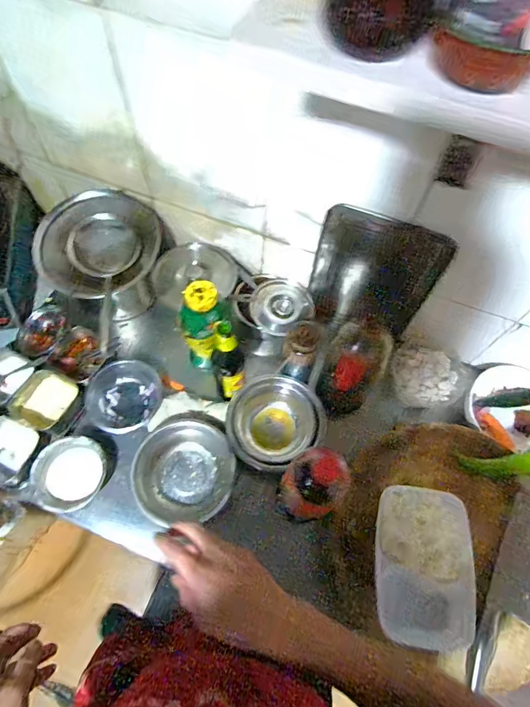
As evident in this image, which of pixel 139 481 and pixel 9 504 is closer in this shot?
pixel 139 481

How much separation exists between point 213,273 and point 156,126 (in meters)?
0.29

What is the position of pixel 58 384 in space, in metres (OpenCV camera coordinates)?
(-0.435, 0.065, 0.856)

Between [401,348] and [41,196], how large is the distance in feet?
3.00

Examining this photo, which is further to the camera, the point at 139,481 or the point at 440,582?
the point at 139,481

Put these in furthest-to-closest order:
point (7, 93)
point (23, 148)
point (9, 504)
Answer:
1. point (9, 504)
2. point (23, 148)
3. point (7, 93)

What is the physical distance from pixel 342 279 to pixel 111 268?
0.51m

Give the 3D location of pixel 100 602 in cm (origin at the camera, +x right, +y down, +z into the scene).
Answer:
(-57.4, 86.7, 141.6)

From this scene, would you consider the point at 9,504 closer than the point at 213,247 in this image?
No

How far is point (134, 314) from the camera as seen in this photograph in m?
0.95

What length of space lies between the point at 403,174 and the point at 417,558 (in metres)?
0.58

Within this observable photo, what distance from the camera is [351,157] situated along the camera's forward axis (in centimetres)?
62.5

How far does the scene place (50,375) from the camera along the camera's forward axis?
84.5 centimetres

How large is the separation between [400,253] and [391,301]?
104 millimetres

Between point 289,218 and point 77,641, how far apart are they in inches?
58.98

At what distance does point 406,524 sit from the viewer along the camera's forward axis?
2.101 ft

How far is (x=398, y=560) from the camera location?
62.1cm

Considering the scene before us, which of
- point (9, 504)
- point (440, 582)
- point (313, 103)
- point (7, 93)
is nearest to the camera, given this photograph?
point (313, 103)

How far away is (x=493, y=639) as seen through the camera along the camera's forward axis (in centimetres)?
61.3

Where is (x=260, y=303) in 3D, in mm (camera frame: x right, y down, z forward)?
(-10, -107, 874)

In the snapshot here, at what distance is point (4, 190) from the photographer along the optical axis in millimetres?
985

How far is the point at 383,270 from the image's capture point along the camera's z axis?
31.62 inches

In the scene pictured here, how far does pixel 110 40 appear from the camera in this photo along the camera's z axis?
59.7 cm
